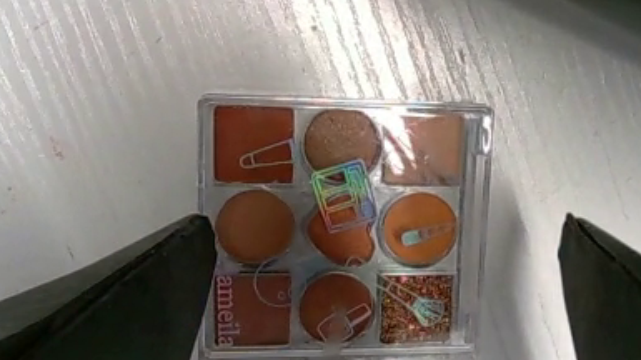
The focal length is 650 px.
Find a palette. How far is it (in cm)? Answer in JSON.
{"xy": [347, 207], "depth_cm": 16.6}
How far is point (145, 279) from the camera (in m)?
0.11
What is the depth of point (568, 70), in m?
0.17
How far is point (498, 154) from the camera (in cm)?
17.2
